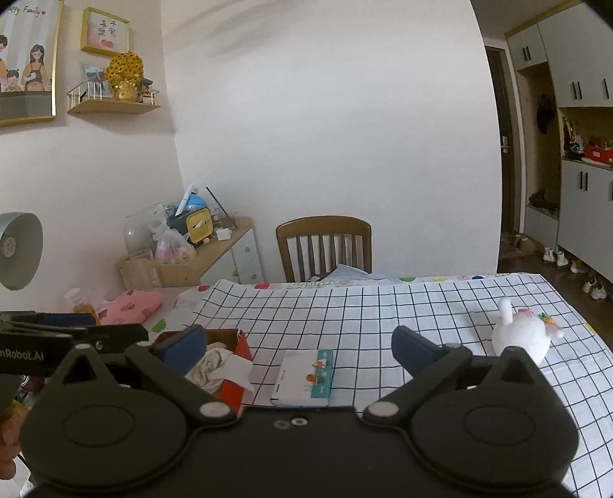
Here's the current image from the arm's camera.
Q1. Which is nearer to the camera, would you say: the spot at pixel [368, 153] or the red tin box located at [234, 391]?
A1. the red tin box located at [234, 391]

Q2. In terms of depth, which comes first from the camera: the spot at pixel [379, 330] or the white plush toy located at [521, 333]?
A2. the white plush toy located at [521, 333]

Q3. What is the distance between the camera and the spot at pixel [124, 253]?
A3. 95.3 centimetres

